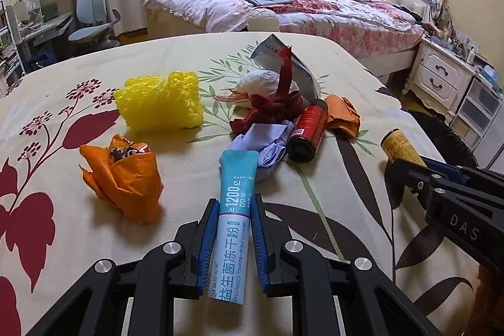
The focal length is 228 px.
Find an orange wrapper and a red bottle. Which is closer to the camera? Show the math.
Orange wrapper: at (123, 181), depth ≈ 11.8 cm
Red bottle: at (308, 131), depth ≈ 16.3 cm
Compare the depths: 11.8 < 16.3
Answer: orange wrapper
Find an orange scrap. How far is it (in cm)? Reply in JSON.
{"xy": [343, 113], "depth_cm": 19.5}
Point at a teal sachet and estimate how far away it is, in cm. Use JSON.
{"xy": [233, 214], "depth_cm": 11.5}
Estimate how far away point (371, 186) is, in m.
0.16
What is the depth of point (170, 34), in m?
1.37
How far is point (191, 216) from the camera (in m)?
0.14
